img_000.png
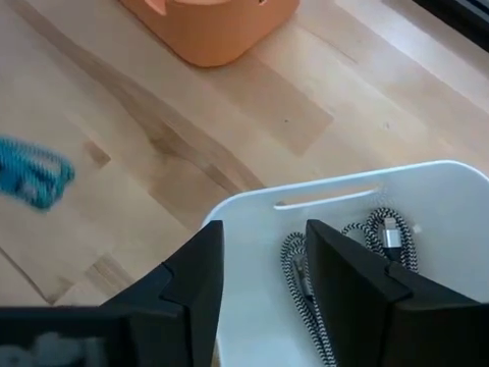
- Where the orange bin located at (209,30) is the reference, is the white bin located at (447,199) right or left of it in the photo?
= right
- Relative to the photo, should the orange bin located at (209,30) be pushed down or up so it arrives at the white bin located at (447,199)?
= down
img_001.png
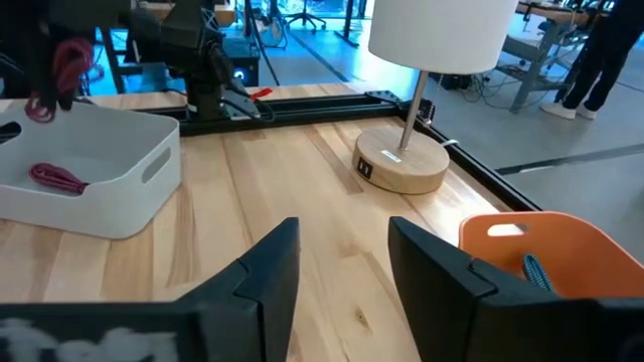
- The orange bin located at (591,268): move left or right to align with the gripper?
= left
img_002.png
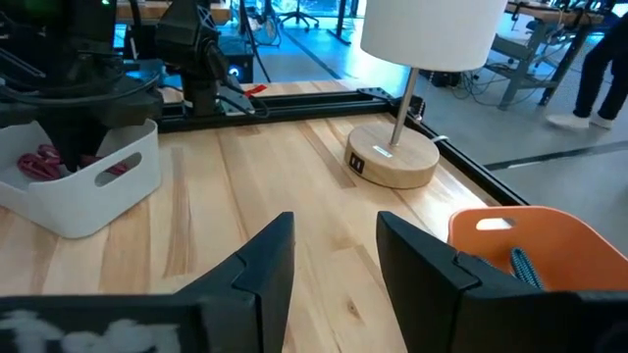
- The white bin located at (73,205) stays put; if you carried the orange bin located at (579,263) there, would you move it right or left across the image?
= left
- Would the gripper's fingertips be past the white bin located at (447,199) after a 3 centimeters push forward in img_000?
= No.
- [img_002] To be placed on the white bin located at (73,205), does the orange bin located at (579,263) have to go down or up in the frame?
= up
